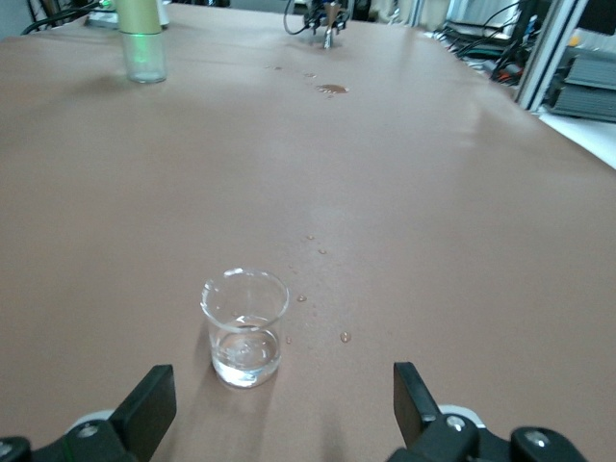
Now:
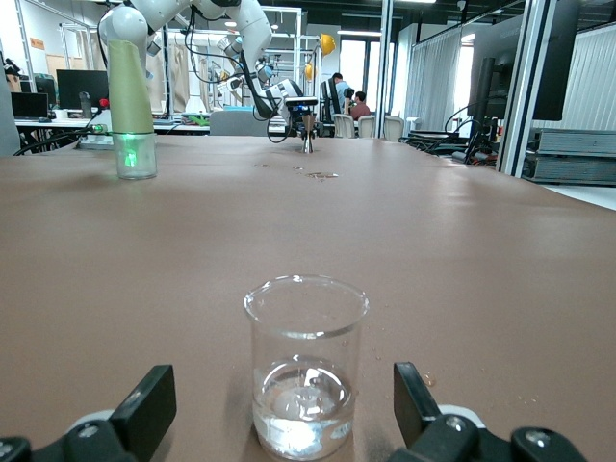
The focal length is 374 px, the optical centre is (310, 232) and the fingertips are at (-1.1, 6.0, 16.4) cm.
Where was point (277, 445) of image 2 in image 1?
[225, 378]
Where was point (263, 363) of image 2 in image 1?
[215, 333]
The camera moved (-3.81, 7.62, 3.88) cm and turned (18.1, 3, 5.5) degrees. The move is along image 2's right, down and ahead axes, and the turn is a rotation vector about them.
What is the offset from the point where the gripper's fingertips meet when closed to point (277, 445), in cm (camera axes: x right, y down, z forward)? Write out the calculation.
In image 1: (225, 378)
Lens distortion: small
Corrected for the turn = (225, 378) rotated by (-18.1, -3, -5.5) degrees = (208, 554)
Parallax in y = 554 − 445 = 109 px
Pixels from centre = 554 − 232 = 322 px
Depth = (focal length × move down − pixels from centre × move ahead) / parallax = (374 × 7.62 − 322 × 3.88) / 109 = (2849.88 − 1249.36) / 109 = 1600.52 / 109 = 14.7 cm
Right of the camera = (x − centre x) × depth / focal length = (277 − 310) × 14.7 / 374 = -1.3 cm
Down from the camera = (y − centre y) × depth / focal length = (445 − 232) × 14.7 / 374 = 8.4 cm
Offset = (right, down, depth) − fingertips = (-1.3, 8.4, 14.7) − (-1.1, 6.0, 16.4) = (-0.2, 2.4, -1.7) cm
Between the fingers? no
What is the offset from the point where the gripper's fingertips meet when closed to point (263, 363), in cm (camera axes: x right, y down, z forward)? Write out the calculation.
In image 1: (215, 333)
Lens distortion: small
Corrected for the turn = (215, 333) rotated by (-18.1, -3, -5.5) degrees = (195, 492)
Parallax in y = 492 − 363 = 129 px
Pixels from centre = 492 − 232 = 260 px
Depth = (focal length × move down − pixels from centre × move ahead) / parallax = (374 × 7.62 − 260 × 3.88) / 129 = (2849.88 − 1008.8) / 129 = 1841.08 / 129 = 14.3 cm
Right of the camera = (x − centre x) × depth / focal length = (263 − 310) × 14.3 / 374 = -1.8 cm
Down from the camera = (y − centre y) × depth / focal length = (363 − 232) × 14.3 / 374 = 5.0 cm
Offset = (right, down, depth) − fingertips = (-1.8, 5.0, 14.3) − (-1.1, 6.0, 16.4) = (-0.7, -1.0, -2.1) cm
Between the fingers? maybe
